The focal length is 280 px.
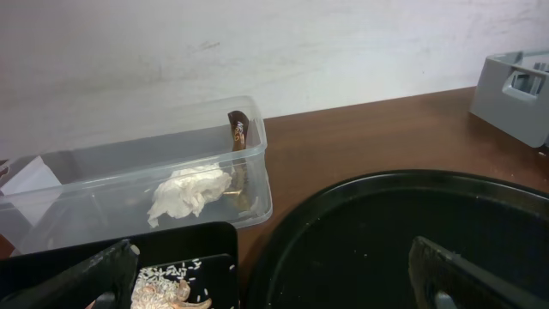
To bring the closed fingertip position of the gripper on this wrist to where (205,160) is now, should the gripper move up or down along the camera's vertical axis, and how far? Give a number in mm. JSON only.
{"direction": "up", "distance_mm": 28}

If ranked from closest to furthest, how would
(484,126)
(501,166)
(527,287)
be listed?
(527,287)
(501,166)
(484,126)

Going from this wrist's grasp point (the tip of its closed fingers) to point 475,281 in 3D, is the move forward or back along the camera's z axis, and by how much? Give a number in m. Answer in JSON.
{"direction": "back", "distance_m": 0.030}

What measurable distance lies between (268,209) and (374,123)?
310mm

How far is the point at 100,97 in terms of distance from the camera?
0.569m

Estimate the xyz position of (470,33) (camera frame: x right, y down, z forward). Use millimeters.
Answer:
(415, -258, 587)

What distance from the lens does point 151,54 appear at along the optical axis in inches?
21.21

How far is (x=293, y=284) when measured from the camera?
0.266m

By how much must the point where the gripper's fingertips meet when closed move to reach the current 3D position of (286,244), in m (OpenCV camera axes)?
(0.012, 0.063, 0.206)

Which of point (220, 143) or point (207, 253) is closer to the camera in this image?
point (207, 253)

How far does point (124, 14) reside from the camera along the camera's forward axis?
0.500 meters

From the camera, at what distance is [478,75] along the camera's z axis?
0.638 meters

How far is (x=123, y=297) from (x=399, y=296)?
238 millimetres

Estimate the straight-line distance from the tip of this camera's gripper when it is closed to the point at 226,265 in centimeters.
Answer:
22.1

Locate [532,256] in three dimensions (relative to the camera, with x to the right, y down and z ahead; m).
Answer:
(0.245, 0.096, 0.263)

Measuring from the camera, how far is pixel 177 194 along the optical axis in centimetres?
33.4

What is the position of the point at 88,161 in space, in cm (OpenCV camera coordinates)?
(-30.9, 1.1, 45.6)

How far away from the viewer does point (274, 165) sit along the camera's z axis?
45.6cm

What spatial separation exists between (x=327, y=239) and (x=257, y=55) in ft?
1.303

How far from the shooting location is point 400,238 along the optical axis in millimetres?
299

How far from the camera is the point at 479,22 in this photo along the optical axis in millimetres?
578

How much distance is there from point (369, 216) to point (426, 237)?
0.206ft

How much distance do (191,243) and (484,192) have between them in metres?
0.347

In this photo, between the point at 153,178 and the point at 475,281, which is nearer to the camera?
the point at 475,281

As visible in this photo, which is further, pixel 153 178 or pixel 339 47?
pixel 339 47

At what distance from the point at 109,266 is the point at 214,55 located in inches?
20.85

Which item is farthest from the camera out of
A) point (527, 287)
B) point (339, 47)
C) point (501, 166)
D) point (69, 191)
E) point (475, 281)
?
point (339, 47)
